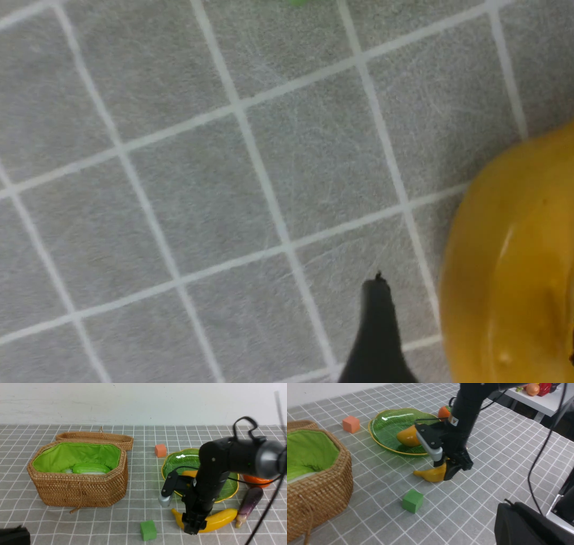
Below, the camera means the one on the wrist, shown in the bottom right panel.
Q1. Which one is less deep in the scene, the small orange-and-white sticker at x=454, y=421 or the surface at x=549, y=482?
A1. small orange-and-white sticker at x=454, y=421

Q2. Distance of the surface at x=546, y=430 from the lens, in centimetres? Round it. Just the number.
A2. 93

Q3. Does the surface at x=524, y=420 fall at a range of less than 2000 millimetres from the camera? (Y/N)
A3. Y

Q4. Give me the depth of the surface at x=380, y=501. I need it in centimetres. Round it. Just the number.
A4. 49

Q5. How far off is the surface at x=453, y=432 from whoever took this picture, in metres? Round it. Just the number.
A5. 0.43

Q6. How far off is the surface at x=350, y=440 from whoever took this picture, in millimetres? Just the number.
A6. 630

